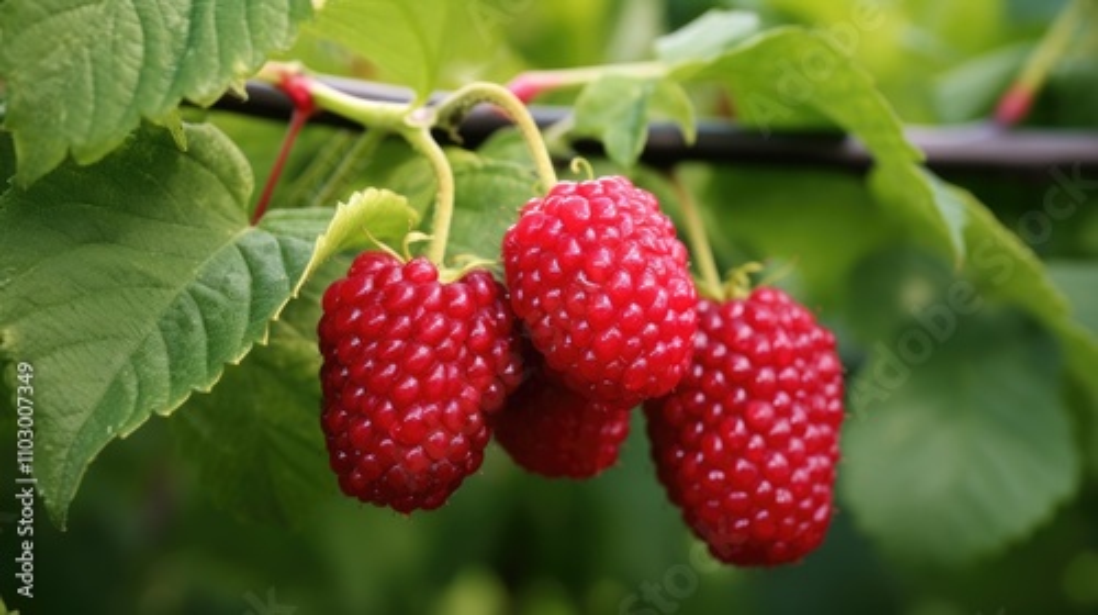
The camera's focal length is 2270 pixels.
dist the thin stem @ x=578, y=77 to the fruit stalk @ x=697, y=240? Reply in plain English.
The real-world distance between the thin stem @ x=578, y=77 and the fruit stalk @ x=697, y=240 is approximately 0.024 m.
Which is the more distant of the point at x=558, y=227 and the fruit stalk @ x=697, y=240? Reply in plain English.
Of the point at x=558, y=227 and the fruit stalk @ x=697, y=240, the camera is farther from the fruit stalk @ x=697, y=240.
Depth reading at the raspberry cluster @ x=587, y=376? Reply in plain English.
The camera sees the raspberry cluster @ x=587, y=376 at a depth of 0.187 m.
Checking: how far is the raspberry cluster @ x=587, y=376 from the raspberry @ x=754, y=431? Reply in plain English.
A straight line from the raspberry cluster @ x=587, y=376 to the raspberry @ x=754, y=431 would be 0.030 m long.
